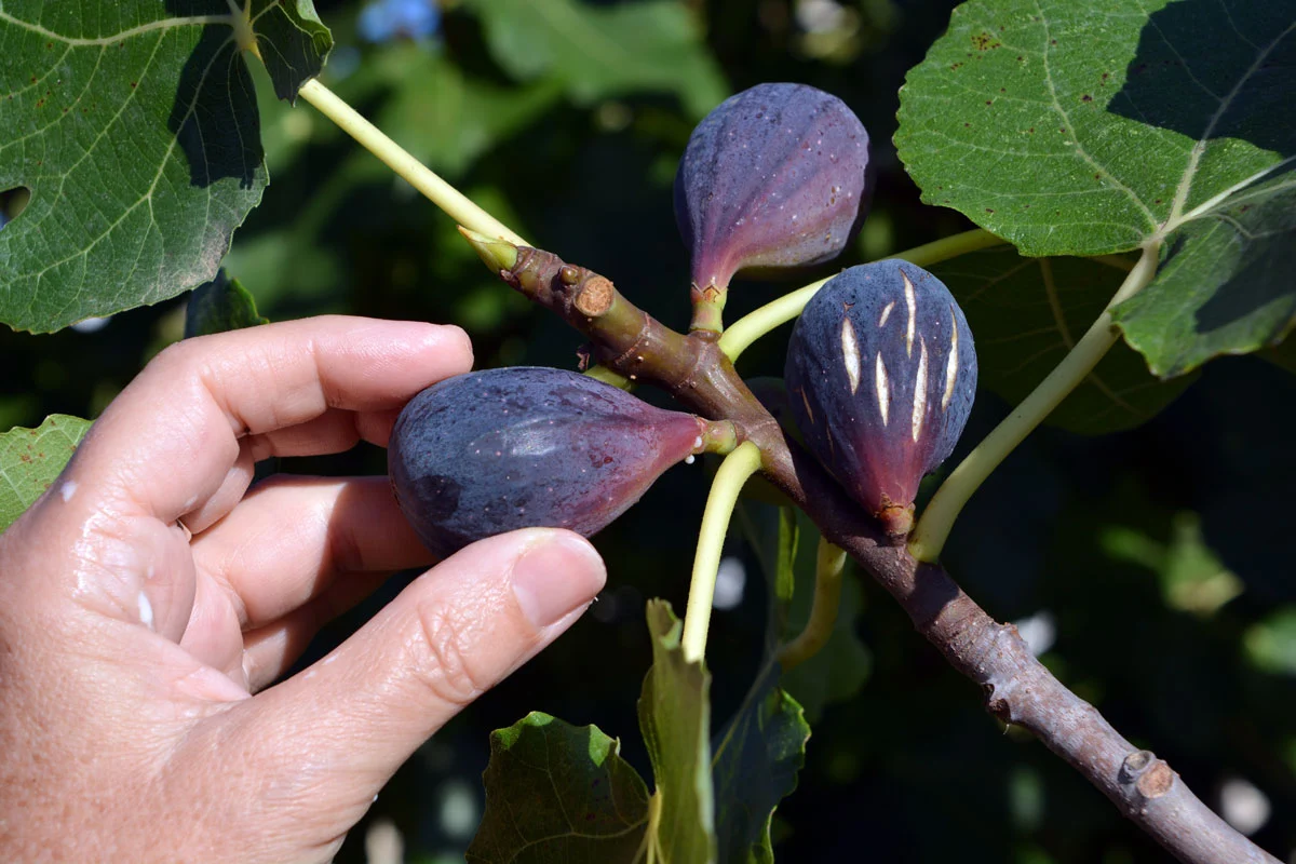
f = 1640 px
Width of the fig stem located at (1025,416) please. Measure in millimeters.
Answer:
5 millimeters.
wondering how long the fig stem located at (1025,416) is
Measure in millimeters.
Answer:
73 millimeters.
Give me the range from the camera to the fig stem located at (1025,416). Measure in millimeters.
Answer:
302 millimeters.
